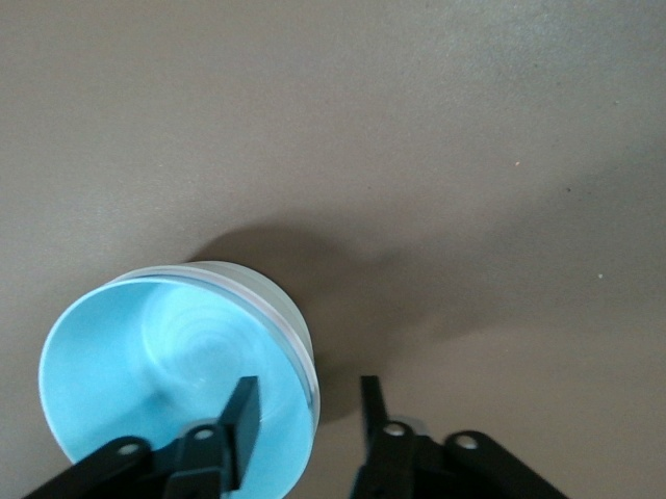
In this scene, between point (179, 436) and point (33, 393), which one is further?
point (33, 393)

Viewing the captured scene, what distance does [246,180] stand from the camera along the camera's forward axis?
203 mm

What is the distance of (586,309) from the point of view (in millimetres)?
198

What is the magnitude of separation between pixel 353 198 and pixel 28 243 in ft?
0.60

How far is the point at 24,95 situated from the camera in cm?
20.5

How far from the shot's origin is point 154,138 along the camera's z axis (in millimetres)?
203

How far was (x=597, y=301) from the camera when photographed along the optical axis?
0.20 meters

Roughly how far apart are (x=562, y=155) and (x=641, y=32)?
5.5 cm

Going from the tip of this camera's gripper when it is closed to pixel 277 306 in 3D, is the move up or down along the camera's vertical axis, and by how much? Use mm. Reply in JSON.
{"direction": "up", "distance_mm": 33}

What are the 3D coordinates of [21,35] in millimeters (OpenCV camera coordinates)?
(-155, -106, 197)

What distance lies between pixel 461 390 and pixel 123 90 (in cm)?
23.4

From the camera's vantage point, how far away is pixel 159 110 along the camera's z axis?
0.652ft

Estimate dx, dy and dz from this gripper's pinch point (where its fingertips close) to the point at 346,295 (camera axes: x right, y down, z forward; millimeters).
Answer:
(16, -36, 48)

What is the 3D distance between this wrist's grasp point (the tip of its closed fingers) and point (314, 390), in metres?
0.009

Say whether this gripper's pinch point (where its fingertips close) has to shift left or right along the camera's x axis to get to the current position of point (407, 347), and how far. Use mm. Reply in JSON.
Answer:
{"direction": "right", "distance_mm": 49}

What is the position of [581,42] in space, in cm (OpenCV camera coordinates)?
(10.4, -8.9, 17.0)

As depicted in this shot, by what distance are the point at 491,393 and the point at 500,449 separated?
120 mm

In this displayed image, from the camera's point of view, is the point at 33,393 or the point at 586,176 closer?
the point at 586,176

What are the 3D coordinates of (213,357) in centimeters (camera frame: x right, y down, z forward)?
(-6.3, 5.5, 20.8)

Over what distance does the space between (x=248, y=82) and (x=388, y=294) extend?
0.12 meters

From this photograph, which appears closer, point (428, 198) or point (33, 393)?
point (428, 198)

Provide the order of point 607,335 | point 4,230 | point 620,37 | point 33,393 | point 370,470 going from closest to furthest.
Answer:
point 370,470
point 620,37
point 607,335
point 4,230
point 33,393

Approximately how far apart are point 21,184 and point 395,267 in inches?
8.12

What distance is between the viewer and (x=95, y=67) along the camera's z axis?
7.75 inches

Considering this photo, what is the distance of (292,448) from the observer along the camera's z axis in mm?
187

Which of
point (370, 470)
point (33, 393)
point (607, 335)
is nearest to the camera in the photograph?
point (370, 470)

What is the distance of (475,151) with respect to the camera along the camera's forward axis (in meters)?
0.19
